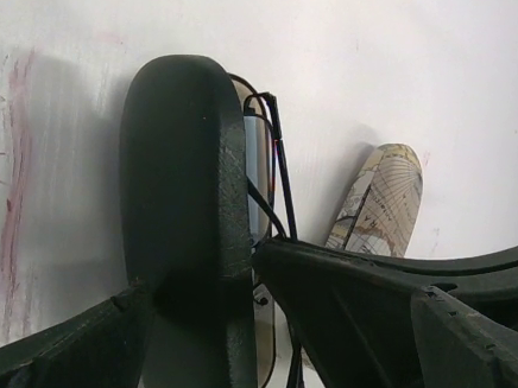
1. tool tip to the raised lid seen at (188, 269), distance please
Give it in mm. A rough figure will do.
31 mm.
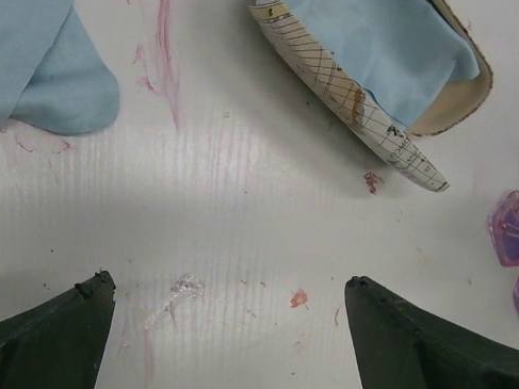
2. tool tip to the light-blue cloth seen at (374, 37), distance please
Give it in mm. A rough figure will do.
183 mm.
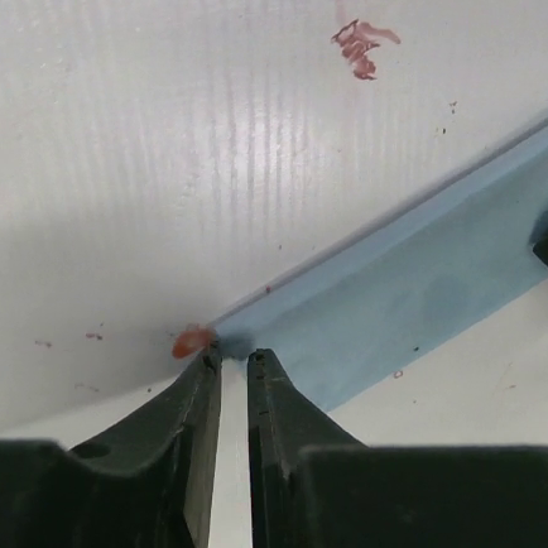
3. tool tip to the blue cloth seen at (447, 291), distance please
Give it in mm. A rough figure will do.
80 mm.
